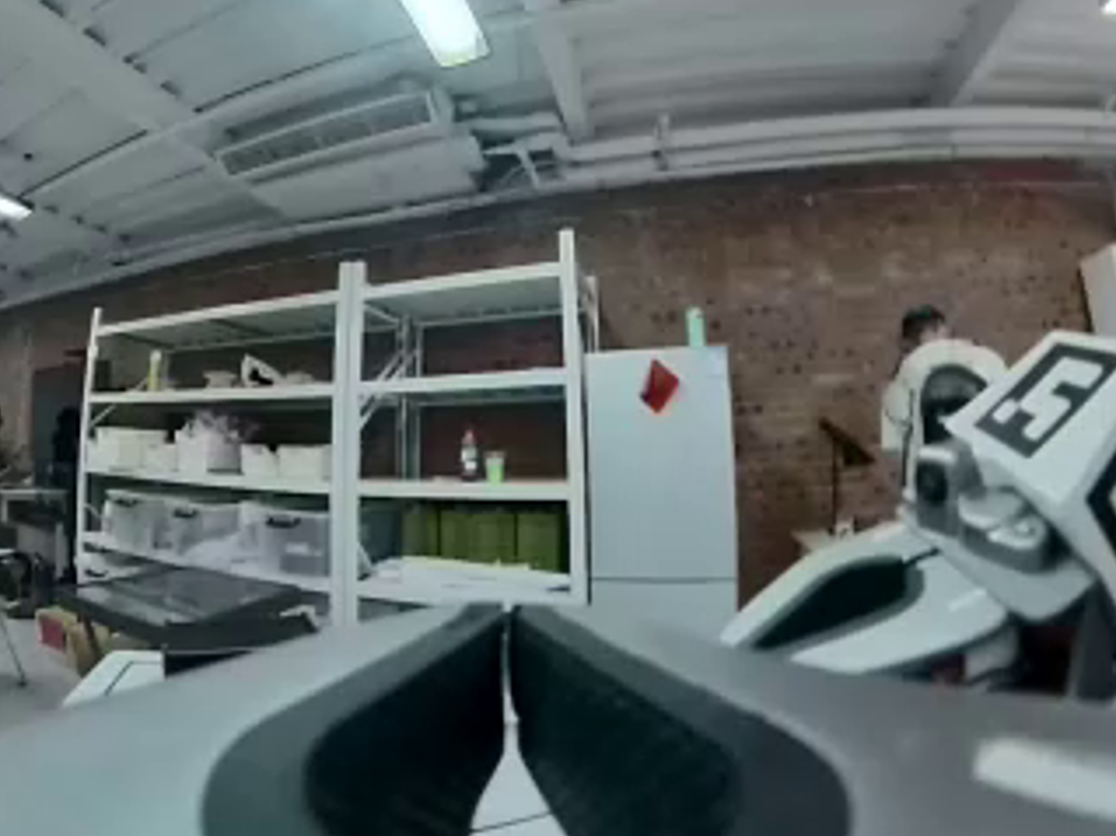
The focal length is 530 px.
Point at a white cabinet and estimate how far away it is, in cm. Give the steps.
Pixel: (659, 470)
Edge pixels: (590, 491), (737, 488)
Size in pixels = √((737 - 590)² + (491 - 488)²) = 147 px
True size ≈ 53.0 cm
Distance from the camera = focal length · true size / size in pixels = 530 · 53.0 / 147 = 191.1 cm
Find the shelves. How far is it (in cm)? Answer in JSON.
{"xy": [348, 449], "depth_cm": 215.8}
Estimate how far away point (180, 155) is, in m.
2.913
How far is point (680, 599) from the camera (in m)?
1.726
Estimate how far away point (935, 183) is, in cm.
223.6
